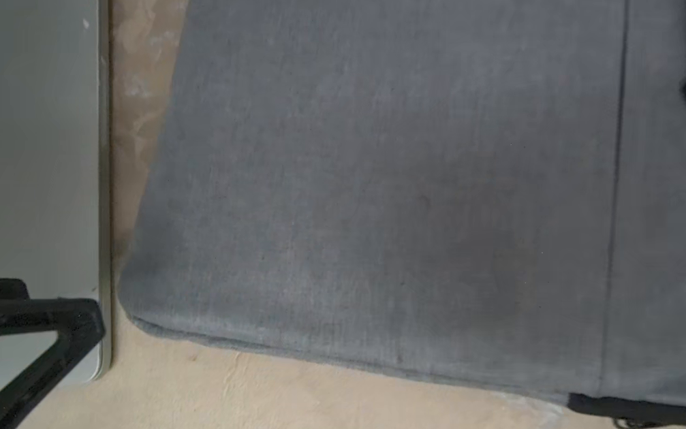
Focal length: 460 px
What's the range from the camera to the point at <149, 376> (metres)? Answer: 0.268 m
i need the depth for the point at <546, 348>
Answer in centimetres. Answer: 18.8 cm
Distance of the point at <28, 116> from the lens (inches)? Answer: 12.7 in
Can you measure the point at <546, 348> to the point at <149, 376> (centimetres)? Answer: 21.4 cm
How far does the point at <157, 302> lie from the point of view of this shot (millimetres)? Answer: 246 mm
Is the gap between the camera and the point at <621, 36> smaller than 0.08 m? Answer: No
